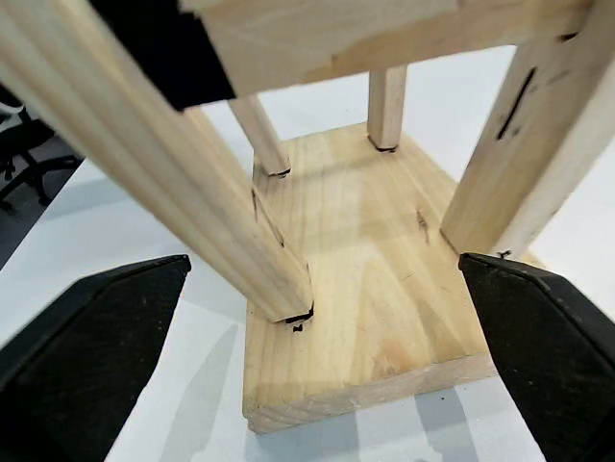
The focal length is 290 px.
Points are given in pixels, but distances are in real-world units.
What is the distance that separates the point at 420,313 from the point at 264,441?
0.083 metres

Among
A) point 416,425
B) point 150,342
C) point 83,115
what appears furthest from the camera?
point 416,425

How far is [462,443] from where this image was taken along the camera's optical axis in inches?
4.30

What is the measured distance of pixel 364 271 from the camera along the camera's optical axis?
0.144 meters

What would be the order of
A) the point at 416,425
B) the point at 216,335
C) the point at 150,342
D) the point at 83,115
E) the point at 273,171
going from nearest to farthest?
the point at 83,115
the point at 150,342
the point at 416,425
the point at 216,335
the point at 273,171

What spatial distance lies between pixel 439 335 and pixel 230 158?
0.327 feet

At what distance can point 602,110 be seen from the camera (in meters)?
0.068

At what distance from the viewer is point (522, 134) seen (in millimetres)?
88

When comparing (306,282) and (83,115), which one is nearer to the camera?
(83,115)

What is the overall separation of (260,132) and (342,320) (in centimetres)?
14.8

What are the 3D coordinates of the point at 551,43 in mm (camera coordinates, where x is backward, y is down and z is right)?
(-70, -49, 57)

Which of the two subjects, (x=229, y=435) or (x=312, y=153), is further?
(x=312, y=153)

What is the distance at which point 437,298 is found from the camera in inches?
4.90

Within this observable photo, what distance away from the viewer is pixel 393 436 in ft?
0.376

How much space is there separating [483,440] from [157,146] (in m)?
0.141

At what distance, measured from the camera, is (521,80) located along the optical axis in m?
0.083

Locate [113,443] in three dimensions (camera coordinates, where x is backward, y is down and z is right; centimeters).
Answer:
(-6.3, 4.3, -4.5)

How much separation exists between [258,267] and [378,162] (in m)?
0.156

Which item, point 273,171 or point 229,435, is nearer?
point 229,435

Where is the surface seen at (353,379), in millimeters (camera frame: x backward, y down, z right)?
(-109, 50, 13)

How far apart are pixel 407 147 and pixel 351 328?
163 millimetres

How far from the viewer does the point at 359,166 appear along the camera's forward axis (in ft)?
0.724

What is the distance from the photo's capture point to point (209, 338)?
6.24 inches
